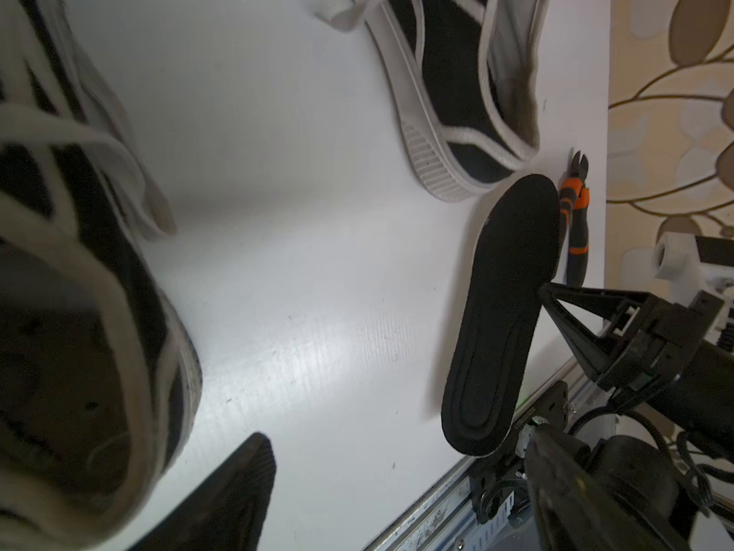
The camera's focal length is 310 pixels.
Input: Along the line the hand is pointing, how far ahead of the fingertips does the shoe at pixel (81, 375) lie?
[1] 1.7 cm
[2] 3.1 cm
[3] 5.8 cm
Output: [2] 3.1 cm
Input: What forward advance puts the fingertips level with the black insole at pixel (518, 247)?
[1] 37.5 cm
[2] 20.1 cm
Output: [2] 20.1 cm
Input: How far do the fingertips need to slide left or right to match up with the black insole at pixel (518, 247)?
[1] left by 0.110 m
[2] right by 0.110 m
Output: [2] right by 0.110 m
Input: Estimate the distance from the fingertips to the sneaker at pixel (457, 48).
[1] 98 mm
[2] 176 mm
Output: [2] 176 mm
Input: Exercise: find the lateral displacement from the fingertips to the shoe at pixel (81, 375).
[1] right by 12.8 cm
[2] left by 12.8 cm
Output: [2] left by 12.8 cm
